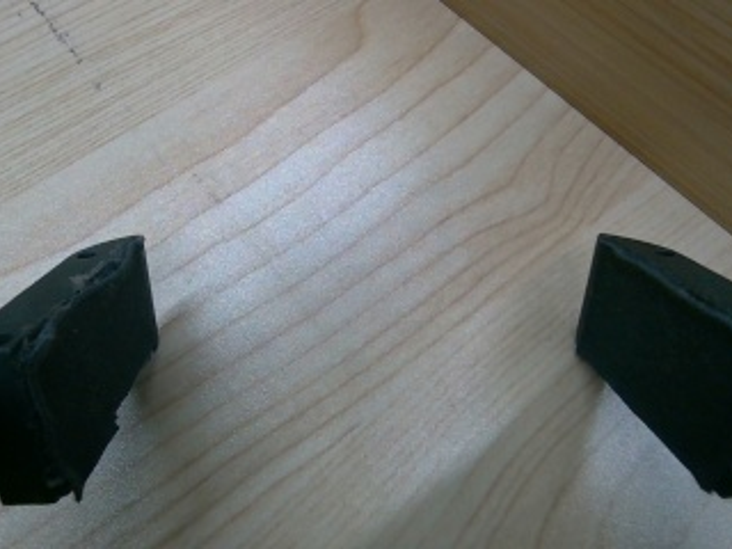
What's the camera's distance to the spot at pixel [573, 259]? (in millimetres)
Approx. 109 mm
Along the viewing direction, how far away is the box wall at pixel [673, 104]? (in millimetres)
Approx. 106 mm
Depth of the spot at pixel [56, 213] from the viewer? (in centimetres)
Approx. 10.4 cm
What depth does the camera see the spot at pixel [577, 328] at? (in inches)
Approx. 4.0 in
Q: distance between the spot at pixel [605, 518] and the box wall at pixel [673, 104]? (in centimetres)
Approx. 8.2 cm
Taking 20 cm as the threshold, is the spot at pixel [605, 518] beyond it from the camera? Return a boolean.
False
